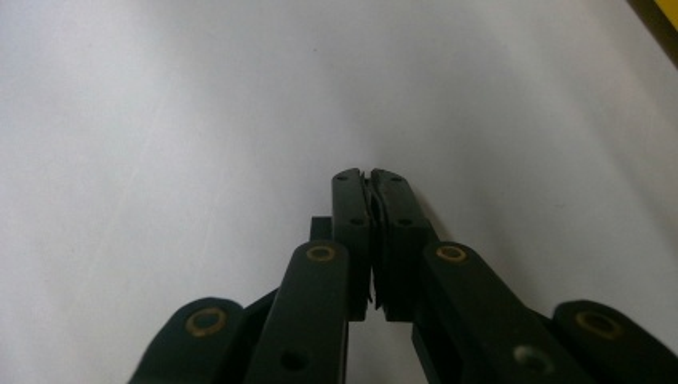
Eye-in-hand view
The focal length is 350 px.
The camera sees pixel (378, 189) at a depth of ninety-one millimetres.
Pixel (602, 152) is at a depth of one hundred twelve millimetres.
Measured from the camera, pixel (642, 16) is one hundred sixteen millimetres away.
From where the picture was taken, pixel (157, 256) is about one hundred nine millimetres away.
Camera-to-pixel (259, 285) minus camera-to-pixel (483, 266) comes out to thirty-eight millimetres.
